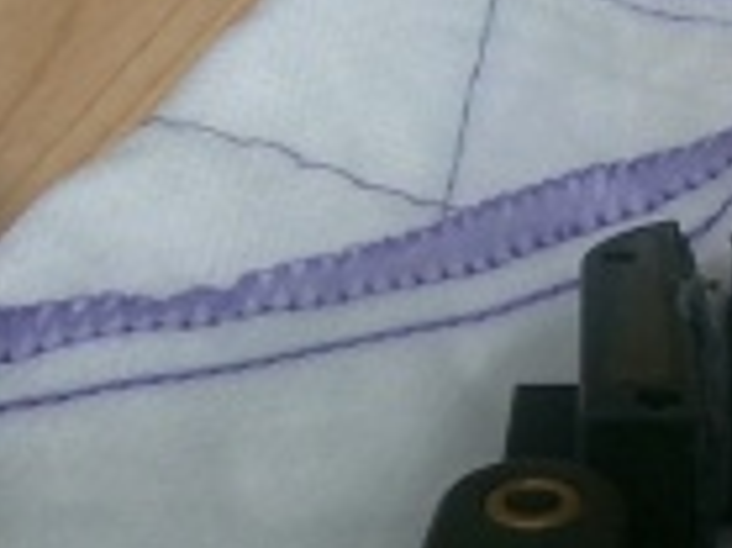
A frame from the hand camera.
Quick sanity check: point (566, 171) more than 6 centimeters out from the camera?
yes
how far away is point (497, 134) from the camera in this shot
about 12.3 centimeters
Tell me how far into the scene point (397, 376) sits, measured from the camera.
about 11.0 centimeters
